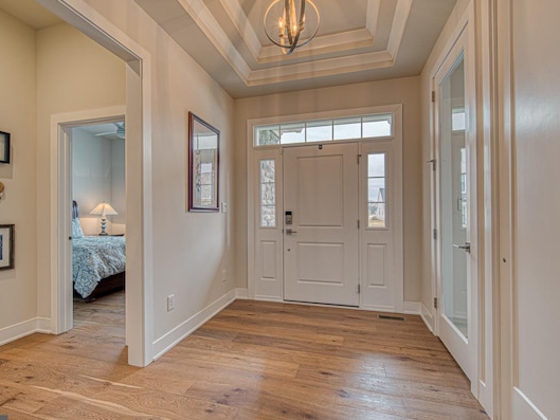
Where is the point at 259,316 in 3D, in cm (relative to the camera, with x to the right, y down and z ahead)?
(-22, 117, 298)

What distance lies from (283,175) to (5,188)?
2.71m

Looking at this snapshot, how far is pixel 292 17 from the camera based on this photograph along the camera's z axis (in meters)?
1.85

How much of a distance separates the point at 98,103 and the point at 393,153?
119 inches

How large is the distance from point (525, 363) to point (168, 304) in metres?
2.30

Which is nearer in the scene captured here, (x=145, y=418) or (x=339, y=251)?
(x=145, y=418)

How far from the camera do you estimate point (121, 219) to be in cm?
630

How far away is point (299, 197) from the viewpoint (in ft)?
11.2

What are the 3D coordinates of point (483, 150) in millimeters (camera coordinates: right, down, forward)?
(1176, -344, 1632)

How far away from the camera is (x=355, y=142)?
10.6ft

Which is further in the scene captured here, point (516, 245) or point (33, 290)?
point (33, 290)

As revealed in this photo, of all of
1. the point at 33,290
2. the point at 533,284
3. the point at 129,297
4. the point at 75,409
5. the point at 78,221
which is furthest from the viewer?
the point at 78,221

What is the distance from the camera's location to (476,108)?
5.59ft

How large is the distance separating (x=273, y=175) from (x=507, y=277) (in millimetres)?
2565

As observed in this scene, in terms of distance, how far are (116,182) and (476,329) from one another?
23.3 ft

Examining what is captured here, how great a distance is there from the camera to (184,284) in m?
2.51

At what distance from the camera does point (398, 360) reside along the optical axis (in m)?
2.10

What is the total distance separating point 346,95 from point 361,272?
6.83 ft

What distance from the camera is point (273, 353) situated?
2.18 m

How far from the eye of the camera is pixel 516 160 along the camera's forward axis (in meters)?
1.38

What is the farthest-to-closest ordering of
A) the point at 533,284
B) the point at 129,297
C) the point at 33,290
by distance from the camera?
1. the point at 33,290
2. the point at 129,297
3. the point at 533,284

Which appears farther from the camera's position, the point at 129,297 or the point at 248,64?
the point at 248,64

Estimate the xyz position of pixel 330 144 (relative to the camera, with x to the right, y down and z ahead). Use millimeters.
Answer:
(603, -786, 3324)
